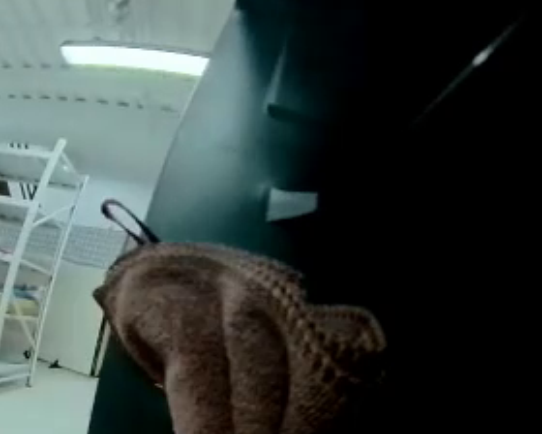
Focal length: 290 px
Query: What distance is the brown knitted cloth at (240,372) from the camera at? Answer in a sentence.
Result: From where the picture was taken, the brown knitted cloth at (240,372) is about 2.8 in away.
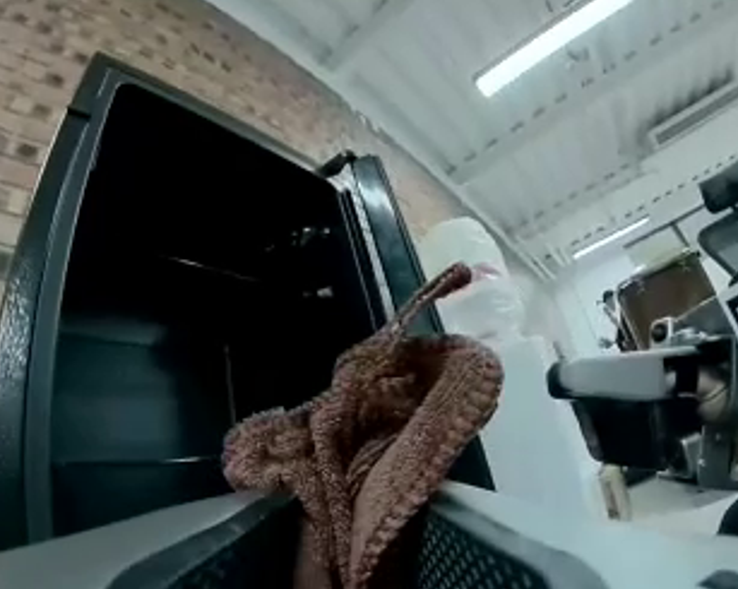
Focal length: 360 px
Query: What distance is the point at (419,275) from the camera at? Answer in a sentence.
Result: From where the picture was taken, the point at (419,275) is about 16.9 in away.
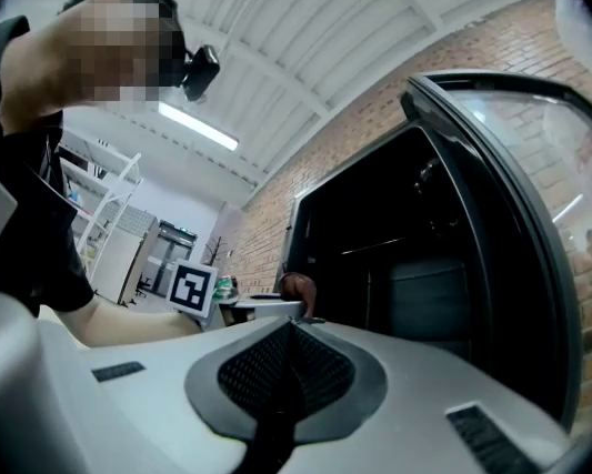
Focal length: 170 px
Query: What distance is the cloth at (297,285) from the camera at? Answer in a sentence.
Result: From where the picture was taken, the cloth at (297,285) is about 9.2 in away.
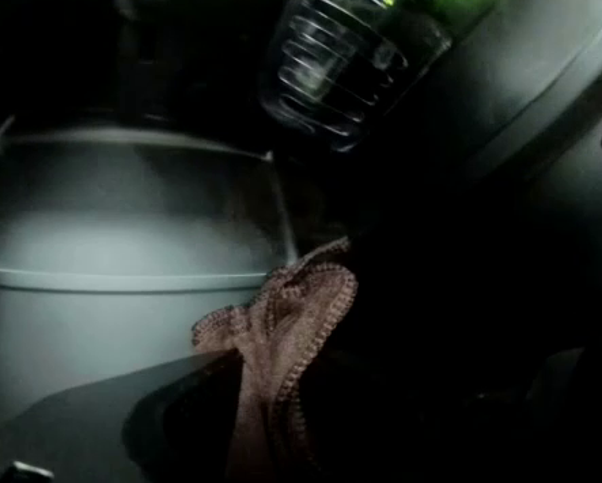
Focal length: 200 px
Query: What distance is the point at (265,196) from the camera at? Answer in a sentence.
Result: From where the picture was taken, the point at (265,196) is about 6.8 in away.
